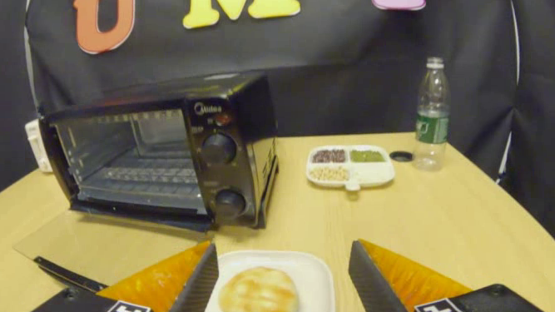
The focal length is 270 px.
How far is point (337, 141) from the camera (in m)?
0.634
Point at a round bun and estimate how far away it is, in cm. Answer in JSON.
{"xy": [258, 299], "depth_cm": 18.9}
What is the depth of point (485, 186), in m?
0.362
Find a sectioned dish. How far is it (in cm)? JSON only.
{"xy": [350, 166], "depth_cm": 47.4}
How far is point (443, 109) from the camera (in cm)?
39.9
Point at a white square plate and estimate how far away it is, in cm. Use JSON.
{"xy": [320, 304], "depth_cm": 21.3}
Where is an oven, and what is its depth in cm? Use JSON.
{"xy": [161, 151], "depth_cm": 50.5}
